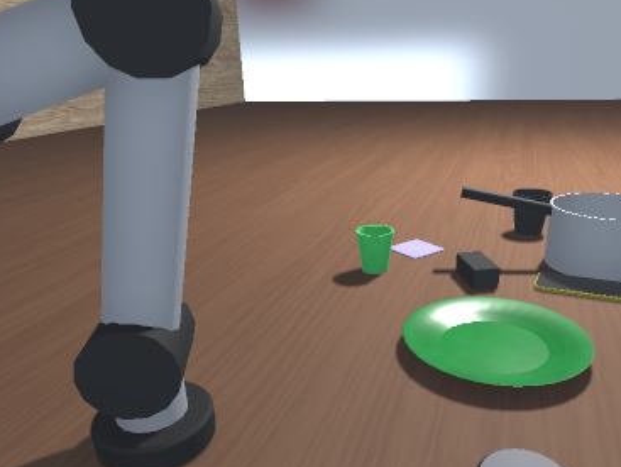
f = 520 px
Between the point at (527, 222) and the phone at (586, 286), the one that comes first in depth is the phone at (586, 286).
The cup at (374, 247) sits 0.96 metres from the camera.
The depth of the pot at (596, 237) is 0.88 metres.
The range from the camera to the point at (60, 373) is 0.70 metres.
Comparing how far the point at (80, 405) and the point at (19, 39) are from the camera, the nearer is the point at (19, 39).
In this image, the depth of the point at (489, 310) is roughly 0.79 metres.
